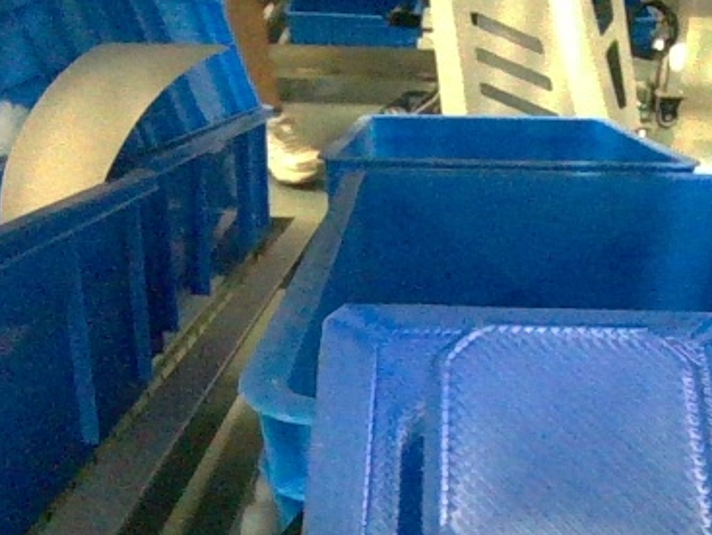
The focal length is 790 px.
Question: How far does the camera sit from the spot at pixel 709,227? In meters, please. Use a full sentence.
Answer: From the viewpoint of this photo, the spot at pixel 709,227 is 0.608 m away.

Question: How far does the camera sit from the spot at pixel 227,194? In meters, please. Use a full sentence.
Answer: From the viewpoint of this photo, the spot at pixel 227,194 is 0.912 m away.

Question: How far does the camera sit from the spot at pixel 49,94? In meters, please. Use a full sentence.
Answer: From the viewpoint of this photo, the spot at pixel 49,94 is 0.628 m away.

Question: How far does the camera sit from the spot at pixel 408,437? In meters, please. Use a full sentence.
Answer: From the viewpoint of this photo, the spot at pixel 408,437 is 0.065 m away.

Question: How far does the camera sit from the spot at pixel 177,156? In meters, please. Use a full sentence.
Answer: From the viewpoint of this photo, the spot at pixel 177,156 is 0.696 m away.

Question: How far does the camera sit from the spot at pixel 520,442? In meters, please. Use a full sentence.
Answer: From the viewpoint of this photo, the spot at pixel 520,442 is 0.059 m away.

